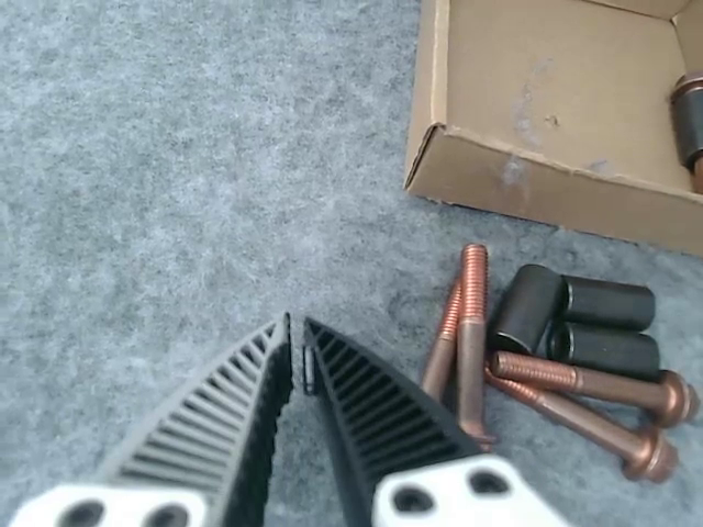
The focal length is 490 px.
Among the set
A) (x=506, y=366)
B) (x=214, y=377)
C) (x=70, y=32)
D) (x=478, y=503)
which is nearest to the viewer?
(x=478, y=503)

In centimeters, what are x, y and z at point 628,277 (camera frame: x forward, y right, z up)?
(17.9, 10.1, -0.3)

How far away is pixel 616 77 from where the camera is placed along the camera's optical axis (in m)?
0.23

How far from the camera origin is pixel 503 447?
153mm

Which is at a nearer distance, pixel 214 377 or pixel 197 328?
pixel 214 377

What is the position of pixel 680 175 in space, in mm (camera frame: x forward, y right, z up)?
(206, 138, 38)

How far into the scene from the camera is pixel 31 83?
18.8 cm

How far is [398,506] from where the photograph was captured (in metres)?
0.07

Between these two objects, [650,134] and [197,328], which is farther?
[650,134]

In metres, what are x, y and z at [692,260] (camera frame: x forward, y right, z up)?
(0.184, 0.127, 0.003)

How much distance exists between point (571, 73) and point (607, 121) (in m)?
0.03

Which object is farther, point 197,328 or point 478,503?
point 197,328

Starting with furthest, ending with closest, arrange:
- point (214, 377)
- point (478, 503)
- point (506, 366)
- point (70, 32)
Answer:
point (70, 32), point (506, 366), point (214, 377), point (478, 503)

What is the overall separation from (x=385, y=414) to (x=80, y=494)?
0.05 meters

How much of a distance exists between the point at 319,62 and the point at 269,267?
0.09m

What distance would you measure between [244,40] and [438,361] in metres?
0.15

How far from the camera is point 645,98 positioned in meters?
0.22

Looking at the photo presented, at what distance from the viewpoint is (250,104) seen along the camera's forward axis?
0.19 meters

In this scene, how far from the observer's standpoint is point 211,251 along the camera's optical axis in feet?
0.55

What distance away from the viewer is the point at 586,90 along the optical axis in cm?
22.0

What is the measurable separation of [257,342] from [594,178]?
0.12 metres

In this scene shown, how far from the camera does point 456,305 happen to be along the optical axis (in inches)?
6.41

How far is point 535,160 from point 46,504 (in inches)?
5.84
